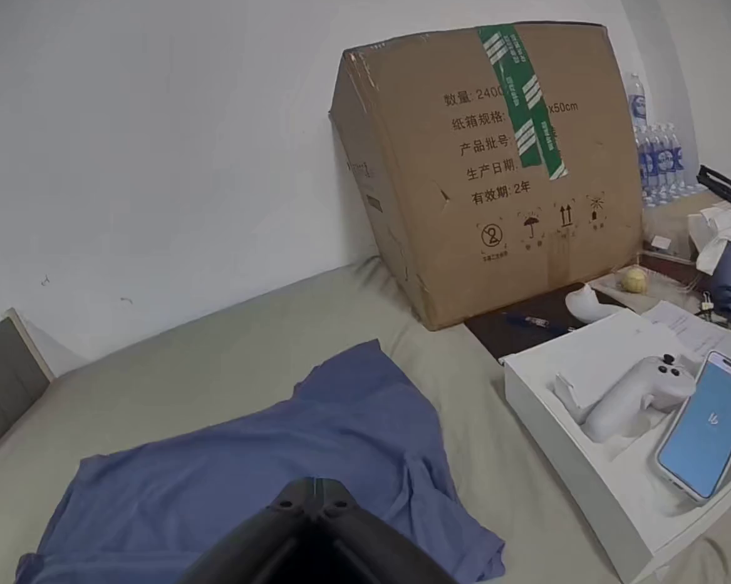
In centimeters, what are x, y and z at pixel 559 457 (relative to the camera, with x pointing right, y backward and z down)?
(19.9, -29.8, 15.5)

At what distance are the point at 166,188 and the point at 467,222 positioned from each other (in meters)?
0.966

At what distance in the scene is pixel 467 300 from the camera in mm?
629

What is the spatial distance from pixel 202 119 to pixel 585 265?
3.686 ft

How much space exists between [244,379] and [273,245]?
1.971 feet

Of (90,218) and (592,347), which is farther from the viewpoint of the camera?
(90,218)

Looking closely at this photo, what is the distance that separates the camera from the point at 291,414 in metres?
0.480

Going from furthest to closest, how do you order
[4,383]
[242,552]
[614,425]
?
[4,383]
[614,425]
[242,552]

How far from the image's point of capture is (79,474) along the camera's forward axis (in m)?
0.448

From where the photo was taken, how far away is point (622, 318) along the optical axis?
39.9cm

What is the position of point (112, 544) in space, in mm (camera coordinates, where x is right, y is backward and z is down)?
(-319, -296, 324)

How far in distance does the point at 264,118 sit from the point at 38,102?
35.61 inches

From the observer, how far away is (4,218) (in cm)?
91.1

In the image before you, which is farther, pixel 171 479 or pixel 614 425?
pixel 171 479

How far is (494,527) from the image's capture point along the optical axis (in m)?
0.271

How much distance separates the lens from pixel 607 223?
610mm

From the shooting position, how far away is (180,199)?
1.053 m
